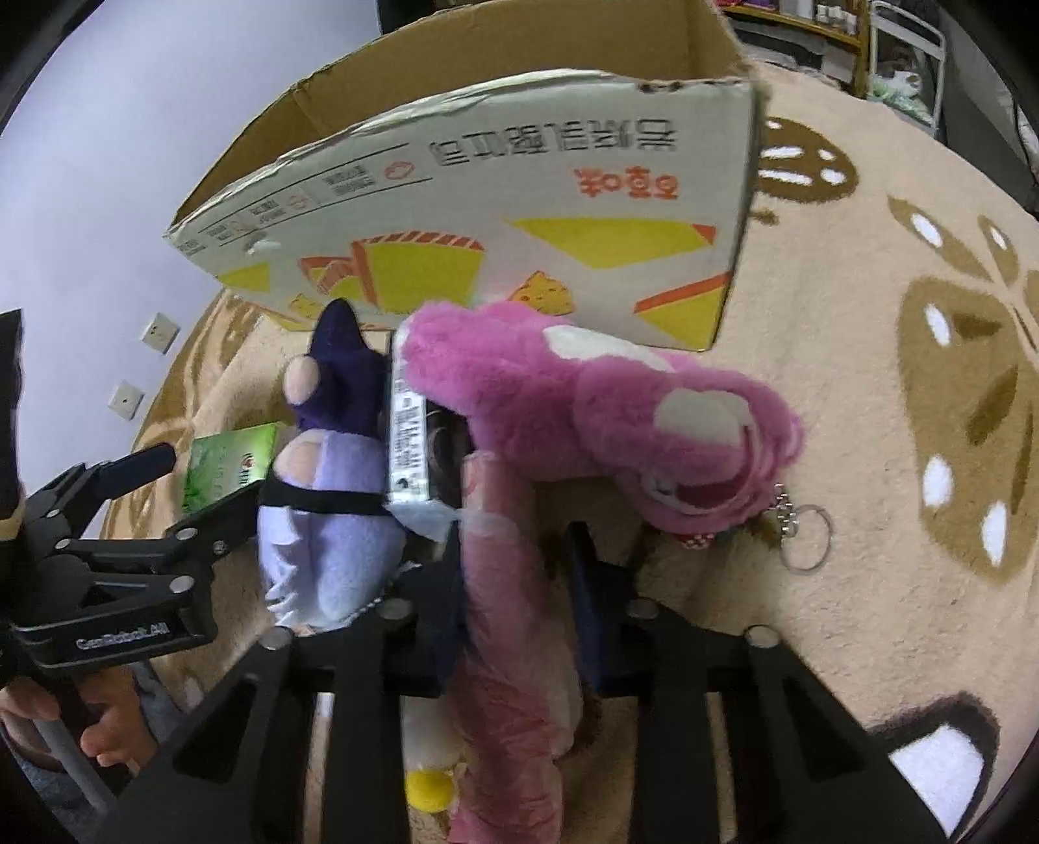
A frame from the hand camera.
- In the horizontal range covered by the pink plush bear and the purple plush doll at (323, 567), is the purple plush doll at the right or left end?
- left
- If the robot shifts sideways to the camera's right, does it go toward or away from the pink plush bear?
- toward
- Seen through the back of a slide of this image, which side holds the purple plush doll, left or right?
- right
